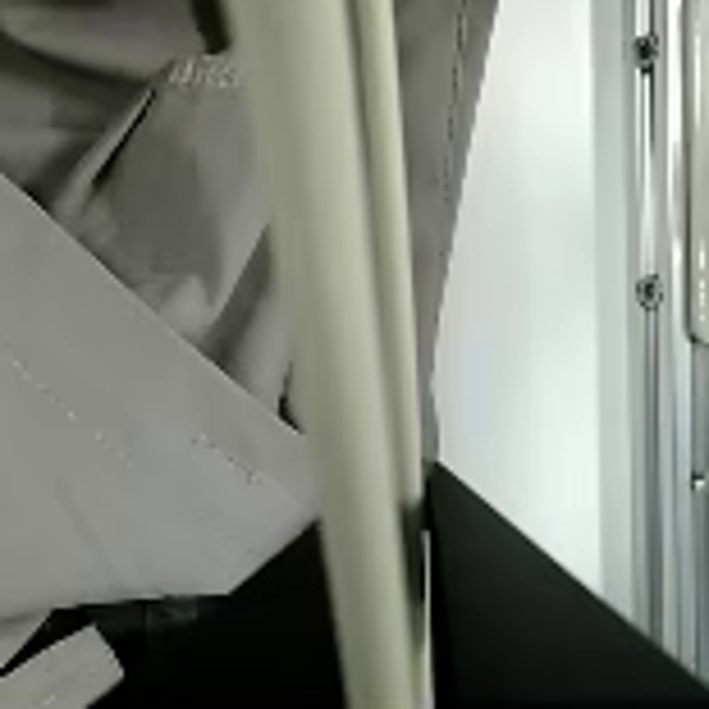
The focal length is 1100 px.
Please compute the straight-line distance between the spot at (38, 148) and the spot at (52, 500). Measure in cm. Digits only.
8.1
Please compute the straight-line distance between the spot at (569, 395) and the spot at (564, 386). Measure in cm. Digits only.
0.3
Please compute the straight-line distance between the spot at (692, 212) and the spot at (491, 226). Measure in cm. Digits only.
6.2
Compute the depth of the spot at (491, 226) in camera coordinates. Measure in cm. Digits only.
30.0
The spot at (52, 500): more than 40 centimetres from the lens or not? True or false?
false
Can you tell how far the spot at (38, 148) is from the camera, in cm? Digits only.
25.5
